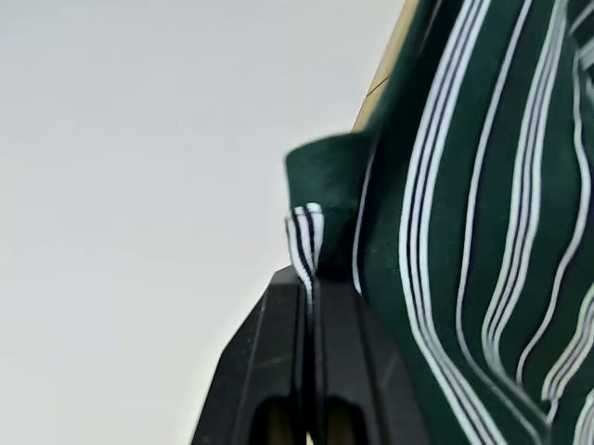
Please report the distance between the lens and the surface at x=296, y=286. (Unit: cm) A rough figure will do.

7 cm

Find the distance between the surface at x=337, y=304 and the surface at x=359, y=338. (Unit: cm) A rough figure will do.

1 cm

Looking at this photo, what's the depth of the surface at x=223, y=423, in cm? A rough figure will do.

5 cm

In this picture, how far from the camera is the surface at x=324, y=305, in cm? A rough figure will do.

7 cm

Estimate the distance that separates the surface at x=329, y=288 and the surface at x=296, y=286. (Unit: cm) A rough figure will do.

1 cm

How far into the scene is the surface at x=359, y=338, counting from the camera, in cm? A rough figure will do.

6 cm

Would you say the surface at x=329, y=288 lies more than 3.4 cm from where the camera is? (yes/no)

Yes

depth of the surface at x=337, y=304
(Unit: cm) A rough figure will do.

7 cm

